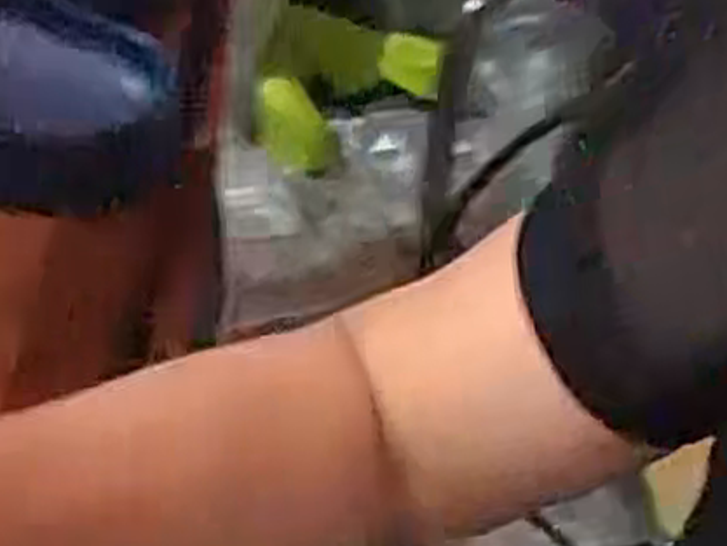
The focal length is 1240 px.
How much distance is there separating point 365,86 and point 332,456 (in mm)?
1225

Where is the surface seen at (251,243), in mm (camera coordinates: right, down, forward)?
(-123, -33, 1353)

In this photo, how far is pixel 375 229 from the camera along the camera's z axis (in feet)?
4.849

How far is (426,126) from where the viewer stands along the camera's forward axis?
57.52 inches

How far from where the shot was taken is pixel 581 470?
34.8cm

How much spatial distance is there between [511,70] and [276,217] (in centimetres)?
32.1

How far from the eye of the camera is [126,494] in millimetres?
304

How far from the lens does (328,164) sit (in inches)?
59.56

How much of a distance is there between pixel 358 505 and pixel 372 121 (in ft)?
3.734

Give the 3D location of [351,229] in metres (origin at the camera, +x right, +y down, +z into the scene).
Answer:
(-0.016, -0.051, 1.461)

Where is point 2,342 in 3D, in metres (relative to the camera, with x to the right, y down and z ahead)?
(-0.139, 0.027, 0.465)

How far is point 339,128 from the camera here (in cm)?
145.0

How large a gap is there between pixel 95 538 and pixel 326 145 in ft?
4.097

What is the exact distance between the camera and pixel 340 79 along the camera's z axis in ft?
5.014

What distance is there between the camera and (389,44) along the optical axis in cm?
147.3

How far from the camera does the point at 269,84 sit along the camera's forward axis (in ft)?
4.728

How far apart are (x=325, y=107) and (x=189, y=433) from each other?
4.020 ft

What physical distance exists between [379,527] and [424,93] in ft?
3.981
